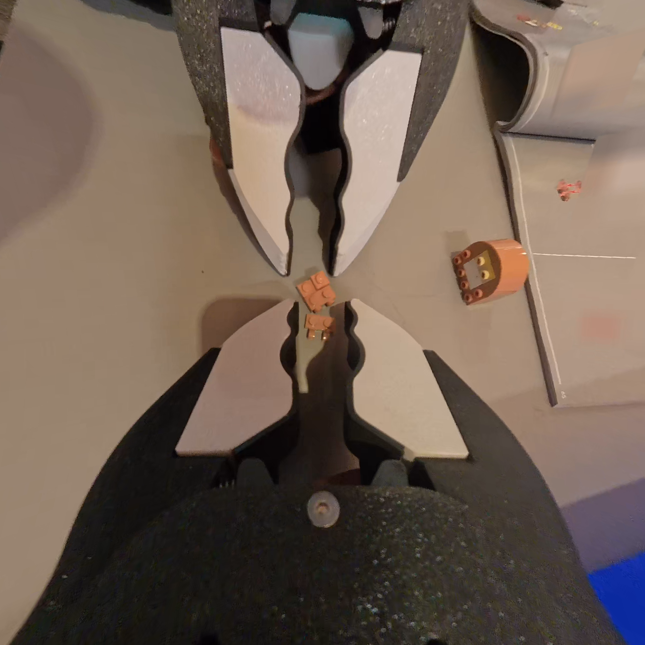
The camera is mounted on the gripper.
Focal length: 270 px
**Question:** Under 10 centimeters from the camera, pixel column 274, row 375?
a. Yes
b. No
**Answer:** a. Yes

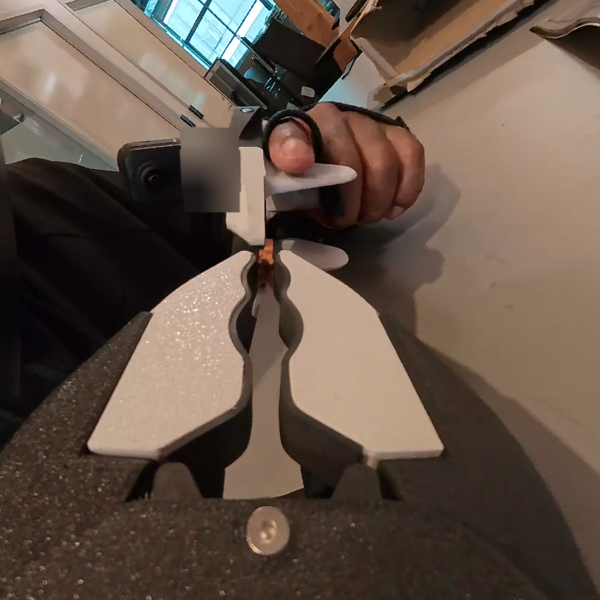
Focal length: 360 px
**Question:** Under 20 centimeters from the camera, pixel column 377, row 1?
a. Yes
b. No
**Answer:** b. No

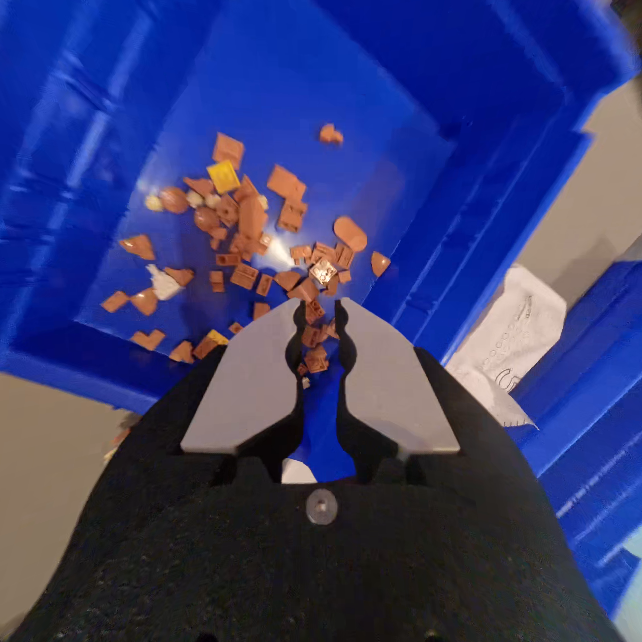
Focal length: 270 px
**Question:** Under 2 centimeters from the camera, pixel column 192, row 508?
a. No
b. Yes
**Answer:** a. No

